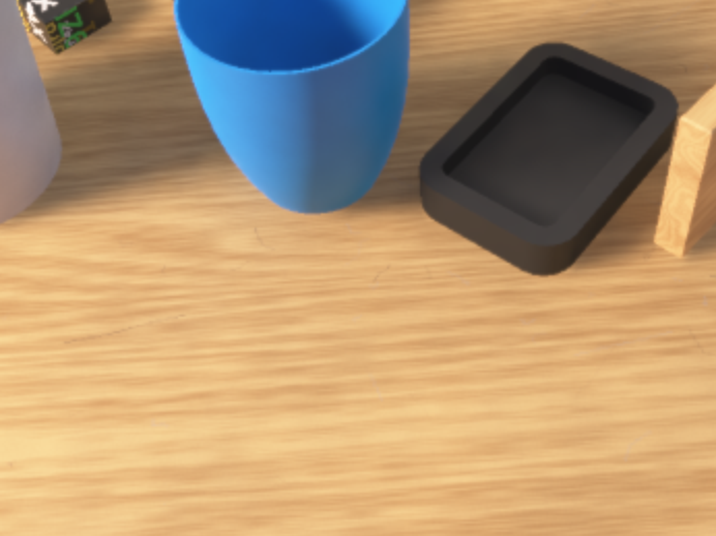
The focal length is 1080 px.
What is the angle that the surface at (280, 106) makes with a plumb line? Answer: 1°
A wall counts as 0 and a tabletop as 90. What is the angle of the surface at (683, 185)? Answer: 0°
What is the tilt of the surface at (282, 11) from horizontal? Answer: 84°
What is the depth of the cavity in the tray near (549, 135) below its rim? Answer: 0.4 inches
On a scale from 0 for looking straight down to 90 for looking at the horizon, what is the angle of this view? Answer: 36°
